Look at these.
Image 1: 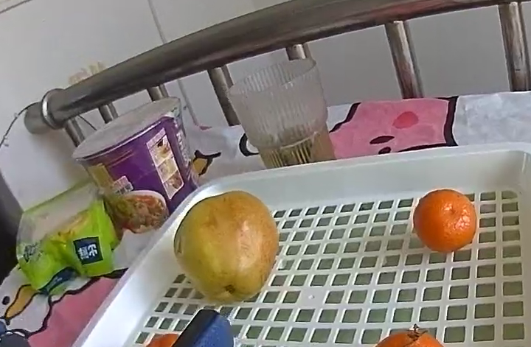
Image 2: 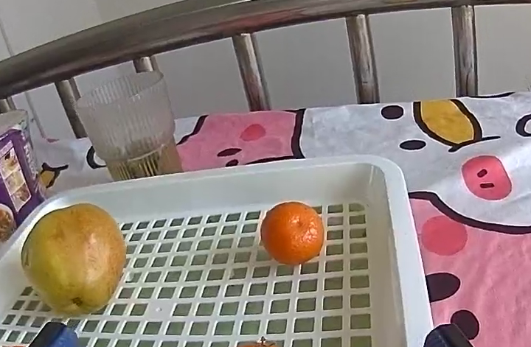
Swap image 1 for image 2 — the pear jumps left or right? left
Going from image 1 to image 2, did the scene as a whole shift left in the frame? yes
